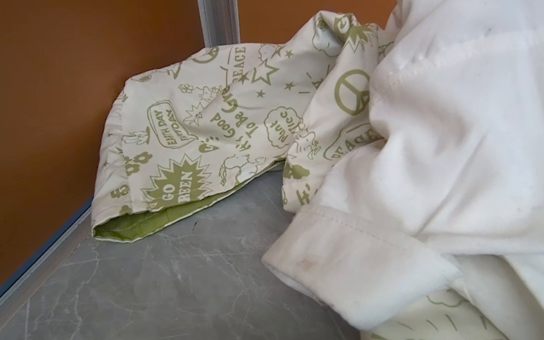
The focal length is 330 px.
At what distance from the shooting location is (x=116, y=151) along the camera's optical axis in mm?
312

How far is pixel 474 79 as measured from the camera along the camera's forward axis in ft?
0.501

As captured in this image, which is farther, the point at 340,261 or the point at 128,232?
the point at 128,232

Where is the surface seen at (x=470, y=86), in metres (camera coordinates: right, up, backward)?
(0.091, 0.035, -0.152)

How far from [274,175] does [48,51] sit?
0.699 ft

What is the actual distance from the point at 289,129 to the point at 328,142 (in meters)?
0.068

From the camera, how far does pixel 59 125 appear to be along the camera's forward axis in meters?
0.310

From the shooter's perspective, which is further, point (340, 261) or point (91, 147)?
point (91, 147)

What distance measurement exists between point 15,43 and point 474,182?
325 millimetres

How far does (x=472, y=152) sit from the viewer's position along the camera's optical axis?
5.68 inches

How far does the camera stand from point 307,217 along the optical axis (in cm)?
17.7

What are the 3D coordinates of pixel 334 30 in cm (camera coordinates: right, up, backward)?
(4.9, 10.0, -26.7)

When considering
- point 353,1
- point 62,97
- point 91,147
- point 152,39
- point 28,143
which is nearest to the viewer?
point 28,143

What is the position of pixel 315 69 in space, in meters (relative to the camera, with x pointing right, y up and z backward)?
(0.039, 0.080, -0.295)

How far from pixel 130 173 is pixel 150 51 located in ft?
0.586

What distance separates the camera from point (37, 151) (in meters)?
0.295

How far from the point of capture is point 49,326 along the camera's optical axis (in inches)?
8.35

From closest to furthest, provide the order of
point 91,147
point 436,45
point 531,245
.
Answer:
1. point 531,245
2. point 436,45
3. point 91,147

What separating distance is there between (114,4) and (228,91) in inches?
5.81

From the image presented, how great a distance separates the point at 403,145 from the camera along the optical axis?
6.36 inches

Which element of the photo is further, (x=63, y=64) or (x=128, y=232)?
(x=63, y=64)

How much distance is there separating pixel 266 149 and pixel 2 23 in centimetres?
21.6

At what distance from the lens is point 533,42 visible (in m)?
0.149
